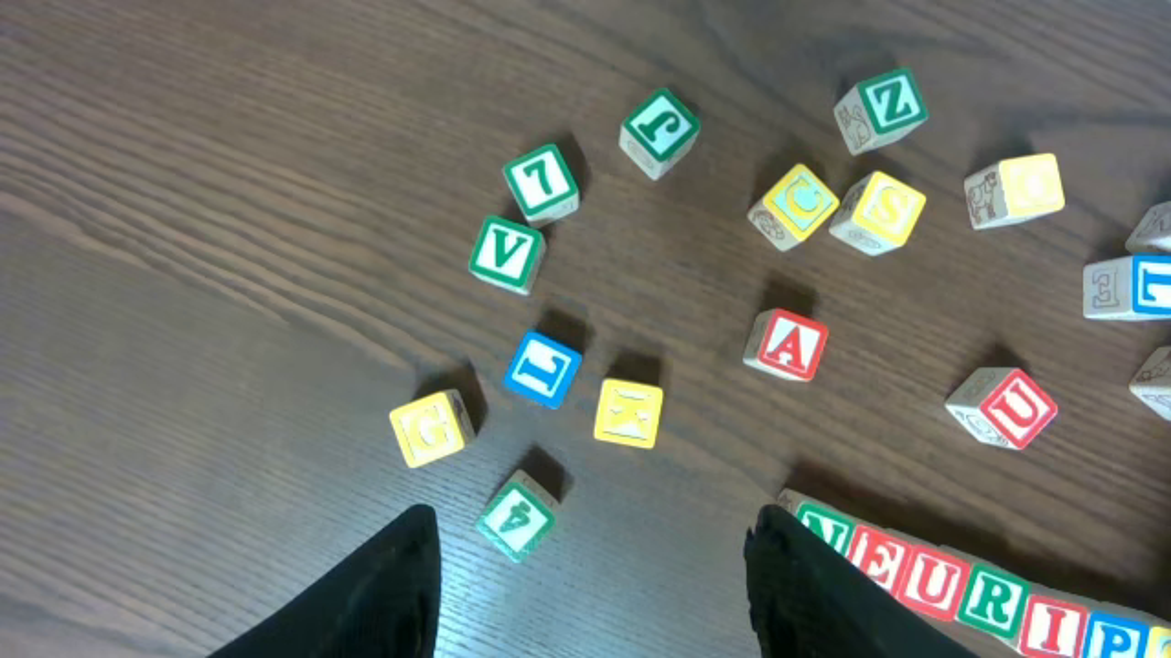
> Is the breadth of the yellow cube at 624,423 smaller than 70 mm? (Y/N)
Y.
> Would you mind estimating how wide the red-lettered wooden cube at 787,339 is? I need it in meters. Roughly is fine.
0.04 m.
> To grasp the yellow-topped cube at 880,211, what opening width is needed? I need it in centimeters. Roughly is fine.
4 cm.
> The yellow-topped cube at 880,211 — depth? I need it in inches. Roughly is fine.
12 in.
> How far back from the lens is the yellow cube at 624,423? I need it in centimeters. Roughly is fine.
29 cm.
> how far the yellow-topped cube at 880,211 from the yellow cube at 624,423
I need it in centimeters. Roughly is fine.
17 cm.
